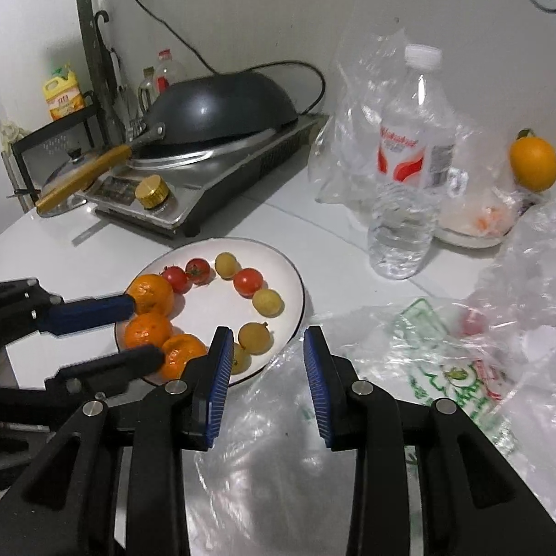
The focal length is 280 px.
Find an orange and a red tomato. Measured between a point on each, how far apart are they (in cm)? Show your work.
Orange: at (151, 292), depth ≈ 23.7 cm
Red tomato: at (247, 281), depth ≈ 26.0 cm
Difference in the image plane ≈ 8.6 cm
Depth difference = 26.0 − 23.7 = 2.3 cm
Distance = √(difference in the image plane² + depth difference²) = √(8.6² + 2.3²) = 8.9 cm
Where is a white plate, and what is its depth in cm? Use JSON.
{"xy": [214, 304], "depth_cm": 27.0}
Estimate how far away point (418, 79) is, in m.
0.168
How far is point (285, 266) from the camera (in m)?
0.267
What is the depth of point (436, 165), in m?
0.190
